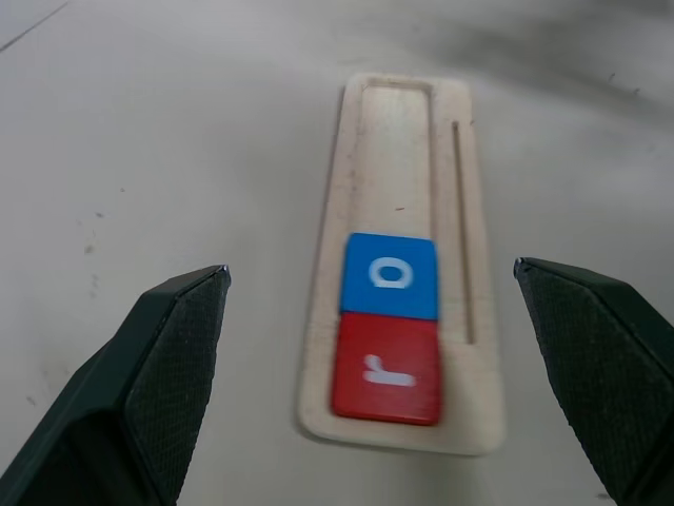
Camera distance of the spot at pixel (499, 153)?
19cm
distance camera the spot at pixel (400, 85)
21cm
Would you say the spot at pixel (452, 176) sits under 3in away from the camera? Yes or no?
No
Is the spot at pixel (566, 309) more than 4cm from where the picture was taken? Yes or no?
Yes
